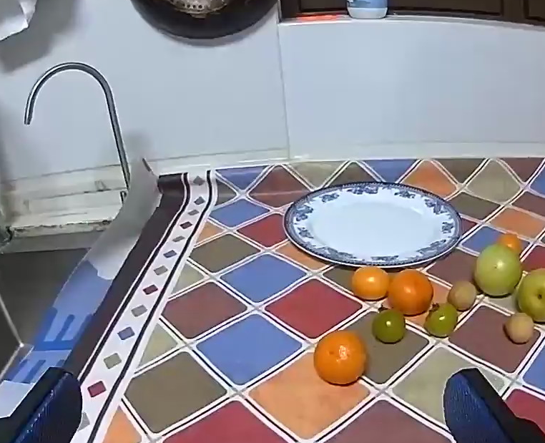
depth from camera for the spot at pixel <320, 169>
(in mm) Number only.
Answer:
635
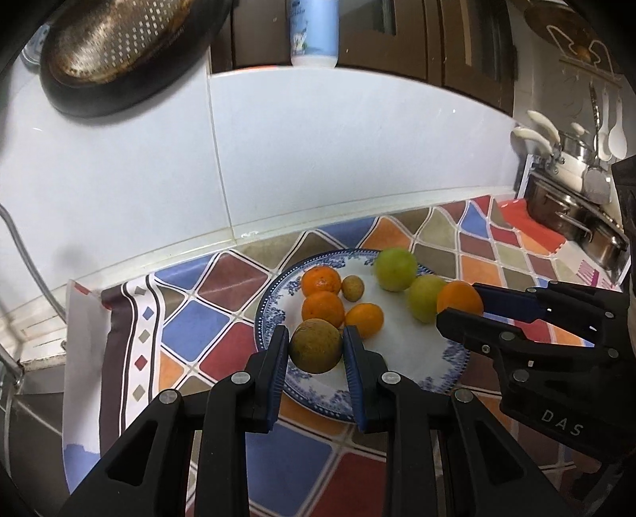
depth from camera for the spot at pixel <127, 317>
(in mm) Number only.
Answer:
242
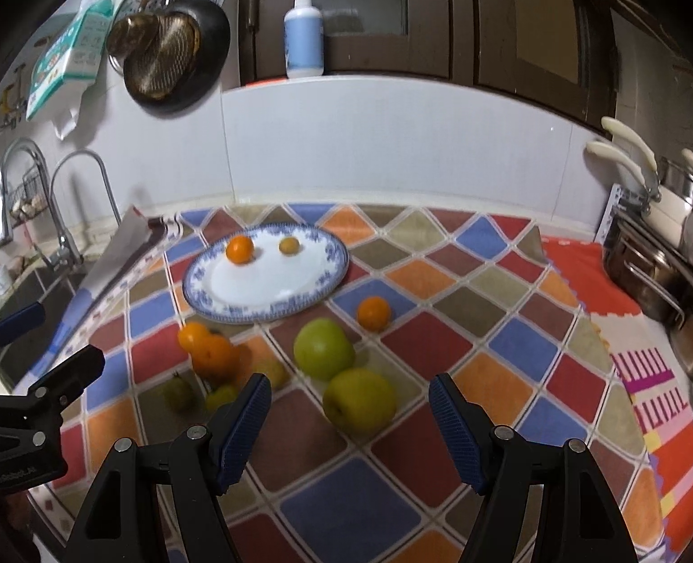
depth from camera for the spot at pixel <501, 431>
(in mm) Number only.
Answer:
66
